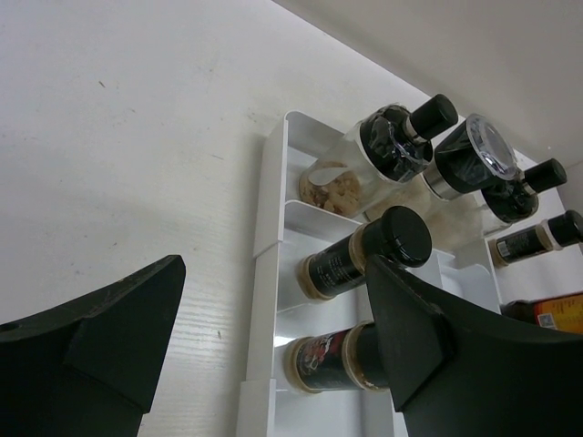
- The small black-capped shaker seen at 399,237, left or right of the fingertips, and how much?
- right 7.4 centimetres
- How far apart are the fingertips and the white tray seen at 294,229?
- about 16.2 centimetres
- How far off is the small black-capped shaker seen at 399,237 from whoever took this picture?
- about 21.4 centimetres
